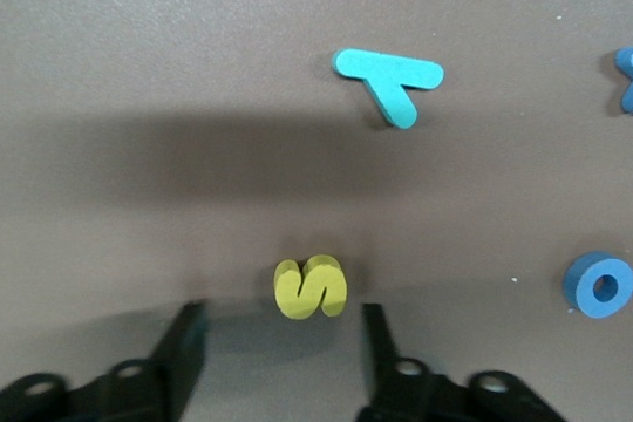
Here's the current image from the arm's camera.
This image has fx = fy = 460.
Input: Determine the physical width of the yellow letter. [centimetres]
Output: 1.7 centimetres.
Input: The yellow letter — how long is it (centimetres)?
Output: 2.4 centimetres.
